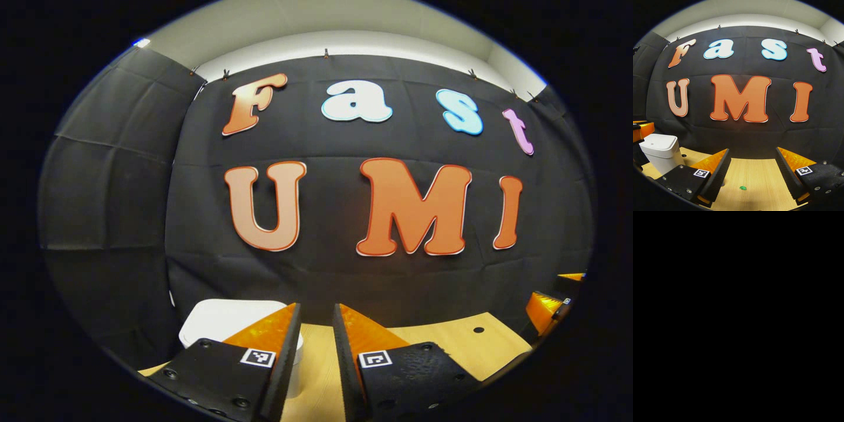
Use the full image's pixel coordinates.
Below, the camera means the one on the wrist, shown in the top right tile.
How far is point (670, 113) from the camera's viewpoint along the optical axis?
616 mm

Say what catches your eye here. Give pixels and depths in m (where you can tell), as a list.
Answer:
- small green scrap (742, 188)
- bin (660, 152)
- pale wooden worktop (754, 172): 0.435 m

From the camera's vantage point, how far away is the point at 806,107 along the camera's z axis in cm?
47.7

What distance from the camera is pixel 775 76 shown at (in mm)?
492

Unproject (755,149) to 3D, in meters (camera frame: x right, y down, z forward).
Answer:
(0.110, 0.342, 0.569)

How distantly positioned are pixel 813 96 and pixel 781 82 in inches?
10.22

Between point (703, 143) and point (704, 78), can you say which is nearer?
point (704, 78)

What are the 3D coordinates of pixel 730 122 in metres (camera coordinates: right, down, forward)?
(-0.045, 0.113, 0.547)

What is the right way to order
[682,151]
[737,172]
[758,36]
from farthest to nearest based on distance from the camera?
1. [682,151]
2. [758,36]
3. [737,172]

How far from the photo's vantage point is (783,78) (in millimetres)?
486

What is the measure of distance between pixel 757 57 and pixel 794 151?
79.0cm

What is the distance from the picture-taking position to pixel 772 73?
19.47 inches

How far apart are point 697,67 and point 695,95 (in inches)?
8.86

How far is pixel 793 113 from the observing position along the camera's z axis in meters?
0.49

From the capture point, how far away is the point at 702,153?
646 mm

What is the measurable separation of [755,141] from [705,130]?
339mm

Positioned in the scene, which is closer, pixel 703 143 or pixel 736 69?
pixel 736 69

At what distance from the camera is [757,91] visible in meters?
0.50
